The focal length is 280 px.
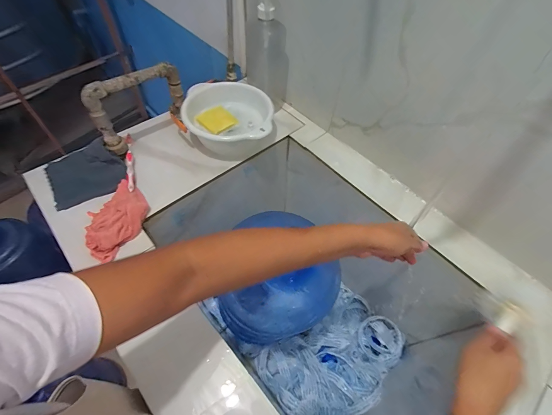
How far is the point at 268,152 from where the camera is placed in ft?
2.319

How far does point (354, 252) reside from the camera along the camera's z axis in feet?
1.210

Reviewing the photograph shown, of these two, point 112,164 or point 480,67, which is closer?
point 480,67

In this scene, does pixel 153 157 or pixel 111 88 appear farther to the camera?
pixel 153 157

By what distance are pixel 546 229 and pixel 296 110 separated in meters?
0.594

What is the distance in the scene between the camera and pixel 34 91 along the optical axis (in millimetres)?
1368

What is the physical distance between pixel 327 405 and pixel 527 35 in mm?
800

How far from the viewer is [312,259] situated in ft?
1.149

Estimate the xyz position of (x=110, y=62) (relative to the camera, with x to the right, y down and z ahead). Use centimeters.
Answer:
(-91.5, -79.8, 156.4)

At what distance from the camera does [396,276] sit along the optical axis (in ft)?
2.384

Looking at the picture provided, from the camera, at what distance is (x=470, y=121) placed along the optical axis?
1.538ft

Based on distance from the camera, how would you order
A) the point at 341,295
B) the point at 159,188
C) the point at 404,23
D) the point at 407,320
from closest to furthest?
the point at 404,23 < the point at 159,188 < the point at 407,320 < the point at 341,295

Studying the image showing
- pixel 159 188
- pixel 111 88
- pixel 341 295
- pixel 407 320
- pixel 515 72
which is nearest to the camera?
pixel 515 72

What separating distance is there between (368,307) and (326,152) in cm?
47.3

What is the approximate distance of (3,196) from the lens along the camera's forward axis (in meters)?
1.563

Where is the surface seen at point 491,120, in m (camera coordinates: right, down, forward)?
(0.338, -0.137, 0.445)

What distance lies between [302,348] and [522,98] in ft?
2.285

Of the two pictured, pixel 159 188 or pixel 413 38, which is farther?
pixel 159 188

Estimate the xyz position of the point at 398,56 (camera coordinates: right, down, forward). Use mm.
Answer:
(223, -275, 517)

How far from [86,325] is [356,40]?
2.084 ft

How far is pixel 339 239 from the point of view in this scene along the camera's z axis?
351mm

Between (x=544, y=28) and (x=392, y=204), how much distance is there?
1.115ft

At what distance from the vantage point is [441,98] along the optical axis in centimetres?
48.4
